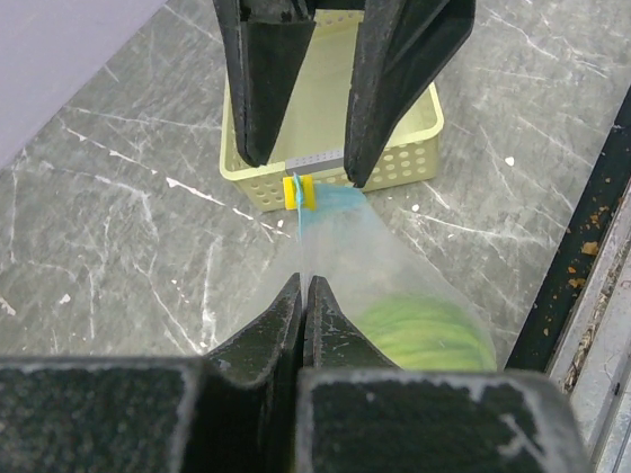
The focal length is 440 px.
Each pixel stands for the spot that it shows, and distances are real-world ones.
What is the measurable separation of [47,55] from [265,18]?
648 millimetres

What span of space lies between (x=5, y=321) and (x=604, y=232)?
0.638 m

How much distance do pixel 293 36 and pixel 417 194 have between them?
0.995ft

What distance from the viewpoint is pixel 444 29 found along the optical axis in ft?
0.515

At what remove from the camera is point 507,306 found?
37.1cm

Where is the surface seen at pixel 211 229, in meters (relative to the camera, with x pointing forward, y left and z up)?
(0.494, 0.115, 0.008)

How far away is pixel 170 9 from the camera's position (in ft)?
2.414

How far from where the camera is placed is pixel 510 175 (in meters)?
0.428

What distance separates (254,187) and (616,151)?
0.365 meters

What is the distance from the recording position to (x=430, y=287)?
0.394 m

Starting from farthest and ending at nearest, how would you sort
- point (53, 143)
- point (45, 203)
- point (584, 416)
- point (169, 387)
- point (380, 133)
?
point (53, 143), point (45, 203), point (584, 416), point (380, 133), point (169, 387)

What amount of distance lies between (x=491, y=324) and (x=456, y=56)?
1.081 ft

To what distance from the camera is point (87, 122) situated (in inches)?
25.45

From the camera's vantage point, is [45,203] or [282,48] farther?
[45,203]

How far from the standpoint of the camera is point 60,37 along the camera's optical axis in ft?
2.116

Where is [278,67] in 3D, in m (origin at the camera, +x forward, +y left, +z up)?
(0.160, 0.013, 0.062)

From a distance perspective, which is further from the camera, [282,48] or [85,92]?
[85,92]

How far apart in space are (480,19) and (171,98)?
1.393 feet

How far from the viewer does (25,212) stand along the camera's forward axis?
589 mm

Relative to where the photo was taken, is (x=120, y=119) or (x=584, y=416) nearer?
(x=584, y=416)

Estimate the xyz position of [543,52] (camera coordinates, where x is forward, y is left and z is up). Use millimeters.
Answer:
(490, -261, 211)

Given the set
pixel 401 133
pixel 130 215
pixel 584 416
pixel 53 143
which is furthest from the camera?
pixel 53 143

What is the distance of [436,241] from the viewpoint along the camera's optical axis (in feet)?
1.366
